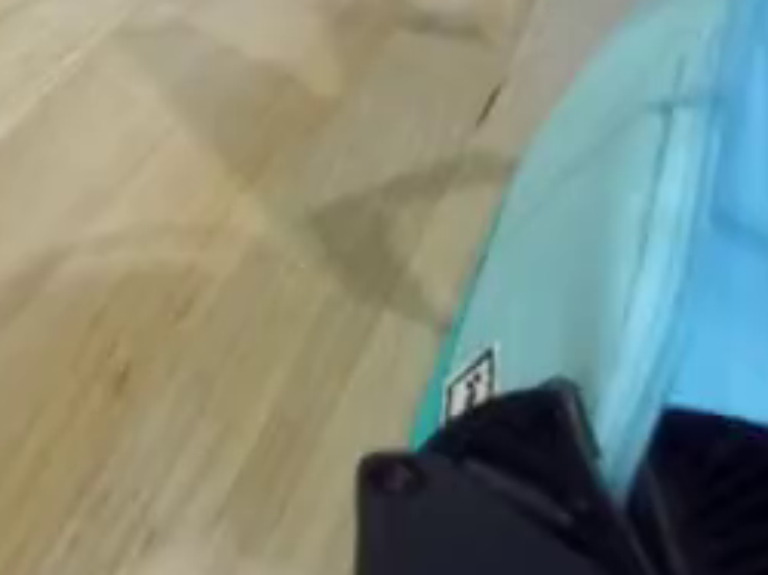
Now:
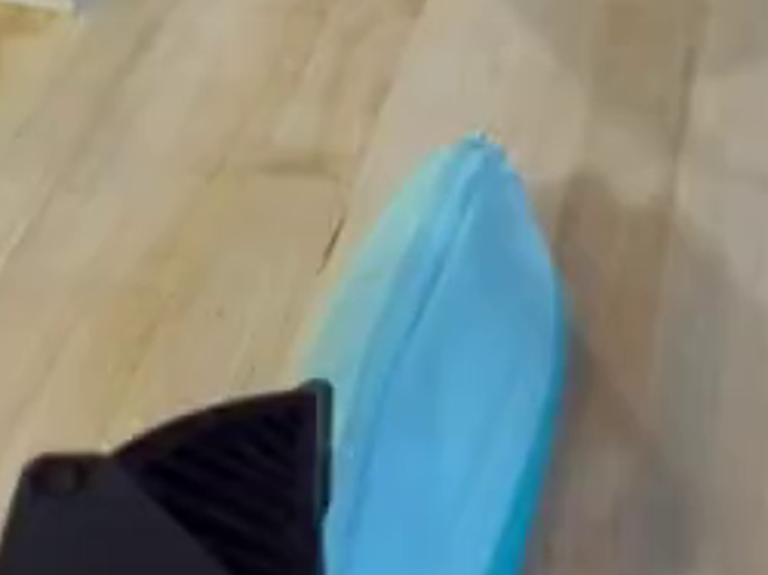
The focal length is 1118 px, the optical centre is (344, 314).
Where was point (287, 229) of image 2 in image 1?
[433, 82]
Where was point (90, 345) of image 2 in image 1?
[190, 152]
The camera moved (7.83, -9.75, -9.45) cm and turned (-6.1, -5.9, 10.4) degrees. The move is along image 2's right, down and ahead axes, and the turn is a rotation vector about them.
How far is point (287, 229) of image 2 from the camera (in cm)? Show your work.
Same point in image 1: (433, 82)
Lens distortion: small
Corrected for the turn = (433, 82) rotated by (6.1, 5.9, -10.4) degrees = (498, -72)
Shift in y = -72 - 229 = -301 px
Pixels from centre = -72 - 314 = -386 px
Depth = (focal length * move down - pixels from centre * move ahead) / shift = (1118 * (-9.75) - (-386) * (-9.45)) / (-301) = (-10900.5 - 3647.7) / (-301) = -14548.2 / (-301) = 48.3 cm
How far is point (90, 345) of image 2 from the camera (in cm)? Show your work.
Same point in image 1: (190, 152)
Lens distortion: small
Corrected for the turn = (190, 152) rotated by (6.1, 5.9, -10.4) degrees = (266, 52)
Shift in y = 52 - 345 = -293 px
Pixels from centre = 52 - 314 = -262 px
Depth = (focal length * move down - pixels from centre * move ahead) / shift = (1118 * (-9.75) - (-262) * (-9.45)) / (-293) = (-10900.5 - 2475.9) / (-293) = -13376.4 / (-293) = 45.7 cm
